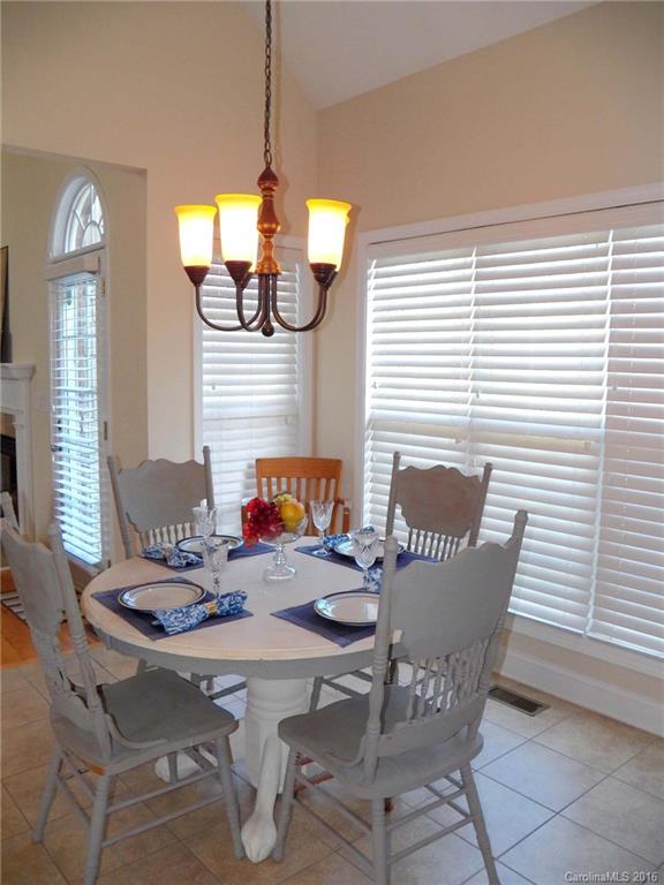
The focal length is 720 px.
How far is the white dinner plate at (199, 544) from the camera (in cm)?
281.2
